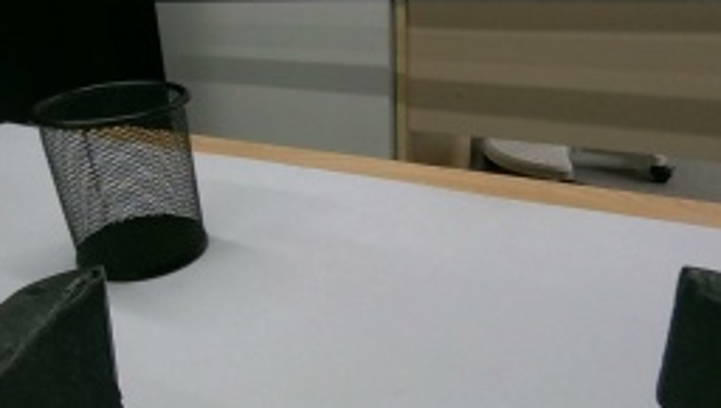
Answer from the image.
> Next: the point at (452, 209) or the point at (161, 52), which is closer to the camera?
the point at (452, 209)
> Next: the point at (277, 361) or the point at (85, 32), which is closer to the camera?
the point at (277, 361)
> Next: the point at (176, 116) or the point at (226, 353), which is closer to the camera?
the point at (226, 353)
